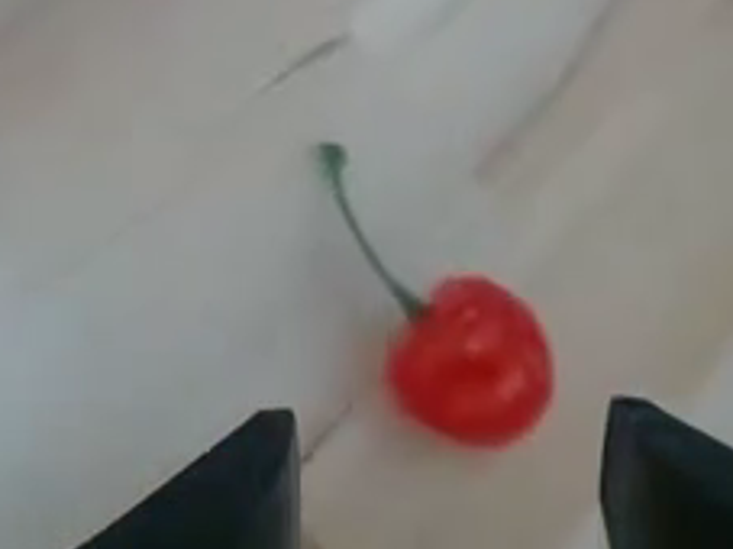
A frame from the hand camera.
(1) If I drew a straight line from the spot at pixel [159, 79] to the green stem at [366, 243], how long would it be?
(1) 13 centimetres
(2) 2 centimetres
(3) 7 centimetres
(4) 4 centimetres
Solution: 4
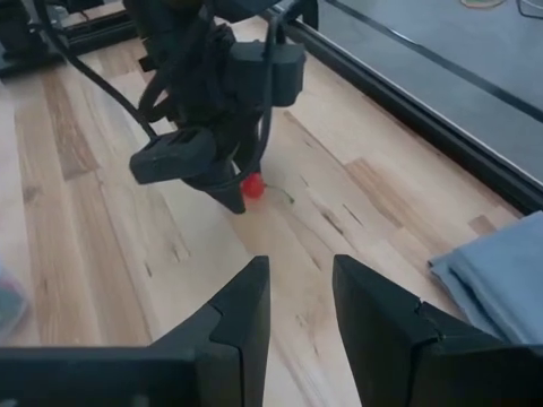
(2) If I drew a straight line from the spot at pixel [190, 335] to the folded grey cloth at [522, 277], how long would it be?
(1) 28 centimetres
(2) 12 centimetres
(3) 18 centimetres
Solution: 1
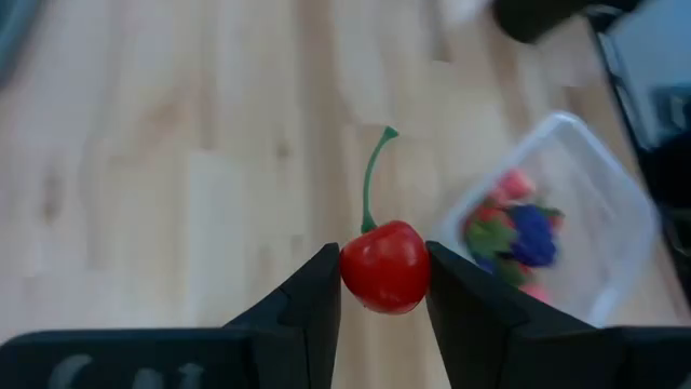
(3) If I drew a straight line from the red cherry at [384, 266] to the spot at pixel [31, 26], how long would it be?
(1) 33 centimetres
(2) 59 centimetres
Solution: 1
